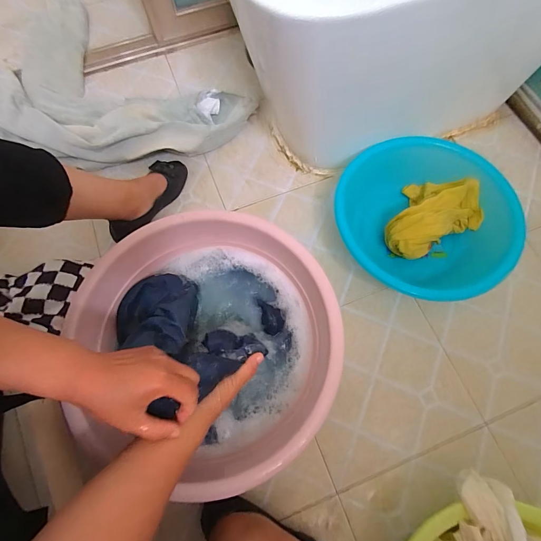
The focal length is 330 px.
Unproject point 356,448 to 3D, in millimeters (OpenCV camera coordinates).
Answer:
(154, 321, 588)

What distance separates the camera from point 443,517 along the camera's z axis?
464 mm

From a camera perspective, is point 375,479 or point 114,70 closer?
point 375,479

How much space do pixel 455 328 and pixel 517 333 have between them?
121 millimetres

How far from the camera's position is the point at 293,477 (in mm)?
574

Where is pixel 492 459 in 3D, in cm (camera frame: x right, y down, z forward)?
(39.6, 33.7, 58.2)

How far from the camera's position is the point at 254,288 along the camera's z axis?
0.602 meters

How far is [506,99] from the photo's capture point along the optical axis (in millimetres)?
804

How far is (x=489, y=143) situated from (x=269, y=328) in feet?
2.446

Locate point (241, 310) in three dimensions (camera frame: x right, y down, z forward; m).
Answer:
(-0.053, 0.073, 0.594)

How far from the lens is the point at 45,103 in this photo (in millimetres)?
763

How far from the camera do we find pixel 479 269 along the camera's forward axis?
0.609 meters

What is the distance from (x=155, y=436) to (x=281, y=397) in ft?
0.800

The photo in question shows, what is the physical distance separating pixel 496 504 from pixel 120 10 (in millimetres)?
1501

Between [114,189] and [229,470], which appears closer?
[229,470]

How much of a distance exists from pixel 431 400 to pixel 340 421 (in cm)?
17.9

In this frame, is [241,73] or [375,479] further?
[241,73]

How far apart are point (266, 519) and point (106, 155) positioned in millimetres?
786

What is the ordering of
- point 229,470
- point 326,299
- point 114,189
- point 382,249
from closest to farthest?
point 229,470, point 326,299, point 114,189, point 382,249

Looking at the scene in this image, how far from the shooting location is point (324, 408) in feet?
1.507

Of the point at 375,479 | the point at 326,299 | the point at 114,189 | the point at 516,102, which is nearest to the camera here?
the point at 326,299

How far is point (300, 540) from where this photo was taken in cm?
51.5

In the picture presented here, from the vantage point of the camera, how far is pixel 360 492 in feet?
1.859
